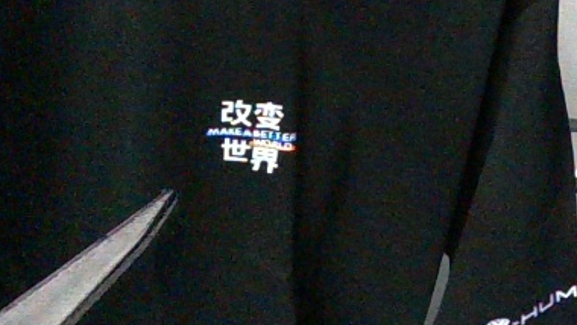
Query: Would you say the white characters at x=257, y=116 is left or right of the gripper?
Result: left
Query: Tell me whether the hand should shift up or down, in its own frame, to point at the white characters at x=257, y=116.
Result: down
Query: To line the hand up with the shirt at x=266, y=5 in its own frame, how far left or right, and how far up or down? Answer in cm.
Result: 5.7 centimetres left, 3.2 centimetres down
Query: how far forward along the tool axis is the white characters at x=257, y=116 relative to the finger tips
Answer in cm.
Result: 17.7 centimetres
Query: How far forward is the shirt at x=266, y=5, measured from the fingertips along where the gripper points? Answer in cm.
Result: 18.2 centimetres
